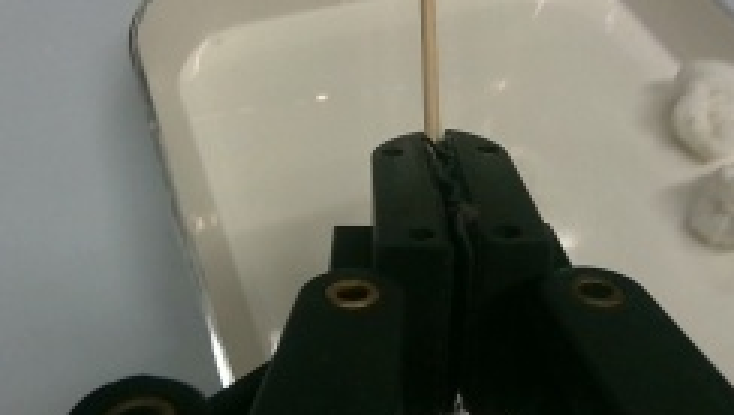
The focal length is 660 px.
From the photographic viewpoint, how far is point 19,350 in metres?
0.12

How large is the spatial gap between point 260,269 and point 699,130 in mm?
113

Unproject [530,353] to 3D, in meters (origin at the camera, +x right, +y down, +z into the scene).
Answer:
(0.019, 0.017, 0.077)

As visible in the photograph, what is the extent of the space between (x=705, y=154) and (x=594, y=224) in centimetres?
3.9

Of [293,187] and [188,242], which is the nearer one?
[188,242]

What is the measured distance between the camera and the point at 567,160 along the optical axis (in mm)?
159

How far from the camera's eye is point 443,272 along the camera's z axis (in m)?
0.08

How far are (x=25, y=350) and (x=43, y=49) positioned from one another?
0.08 meters

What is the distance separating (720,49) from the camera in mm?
170

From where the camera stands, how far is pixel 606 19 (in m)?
0.19

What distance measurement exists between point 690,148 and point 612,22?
4.9cm

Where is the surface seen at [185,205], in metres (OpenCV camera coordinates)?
(-0.035, 0.000, 0.127)

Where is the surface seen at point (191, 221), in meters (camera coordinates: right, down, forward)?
(-0.034, 0.002, 0.128)

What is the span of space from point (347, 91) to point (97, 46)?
0.220 ft

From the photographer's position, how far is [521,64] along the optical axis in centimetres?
17.7

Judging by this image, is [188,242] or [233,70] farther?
[233,70]

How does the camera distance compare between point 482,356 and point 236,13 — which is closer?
point 482,356

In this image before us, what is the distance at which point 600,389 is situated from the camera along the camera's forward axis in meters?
0.06

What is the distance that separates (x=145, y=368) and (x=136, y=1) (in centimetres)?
10.7

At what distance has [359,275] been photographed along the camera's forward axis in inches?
2.99

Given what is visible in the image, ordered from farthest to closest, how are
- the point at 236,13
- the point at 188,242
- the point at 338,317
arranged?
the point at 236,13, the point at 188,242, the point at 338,317

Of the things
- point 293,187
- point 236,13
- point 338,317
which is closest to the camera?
point 338,317

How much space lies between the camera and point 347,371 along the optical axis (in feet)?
0.20
